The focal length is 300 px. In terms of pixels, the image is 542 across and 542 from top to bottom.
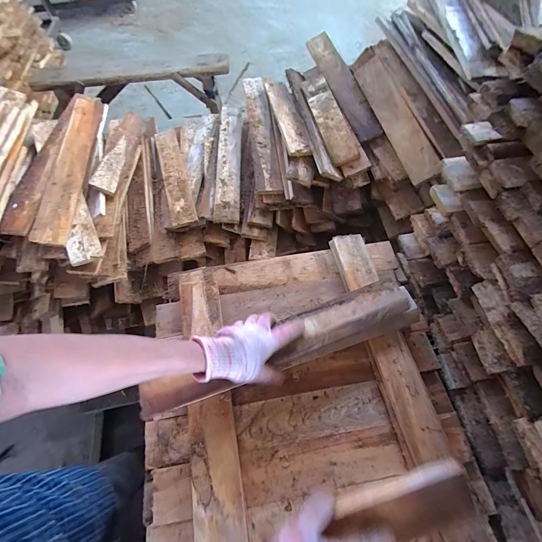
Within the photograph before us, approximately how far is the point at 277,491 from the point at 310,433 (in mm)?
97

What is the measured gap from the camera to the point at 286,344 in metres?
0.487

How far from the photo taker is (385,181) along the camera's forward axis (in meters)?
0.777

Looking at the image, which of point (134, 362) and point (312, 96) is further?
point (312, 96)

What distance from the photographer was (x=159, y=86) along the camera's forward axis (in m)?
2.101

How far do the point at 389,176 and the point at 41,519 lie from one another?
3.098 feet

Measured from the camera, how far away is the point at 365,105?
2.724ft

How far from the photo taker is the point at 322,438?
49.1 cm

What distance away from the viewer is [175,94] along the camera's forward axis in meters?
2.114

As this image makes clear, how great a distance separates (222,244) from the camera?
2.943 feet

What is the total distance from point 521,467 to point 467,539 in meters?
0.122

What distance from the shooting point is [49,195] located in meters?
0.778

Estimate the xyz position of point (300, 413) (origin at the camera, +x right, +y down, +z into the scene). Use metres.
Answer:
(0.051, 0.242, 0.510)

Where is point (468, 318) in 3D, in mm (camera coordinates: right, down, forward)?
(323, 77, 491)

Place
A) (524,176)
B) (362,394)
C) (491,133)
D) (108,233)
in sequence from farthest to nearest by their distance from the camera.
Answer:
(108,233), (362,394), (491,133), (524,176)

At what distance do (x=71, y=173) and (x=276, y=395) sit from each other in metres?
0.780

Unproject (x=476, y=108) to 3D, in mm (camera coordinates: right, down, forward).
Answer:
(266, -210, 388)

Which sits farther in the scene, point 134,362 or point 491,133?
point 491,133

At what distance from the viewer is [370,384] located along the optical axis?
53.0 cm

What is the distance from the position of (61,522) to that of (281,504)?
1.205 ft

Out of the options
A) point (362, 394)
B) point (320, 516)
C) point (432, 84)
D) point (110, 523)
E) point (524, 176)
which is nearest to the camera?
point (320, 516)

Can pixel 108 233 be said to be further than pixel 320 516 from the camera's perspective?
Yes

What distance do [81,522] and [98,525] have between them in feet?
0.170
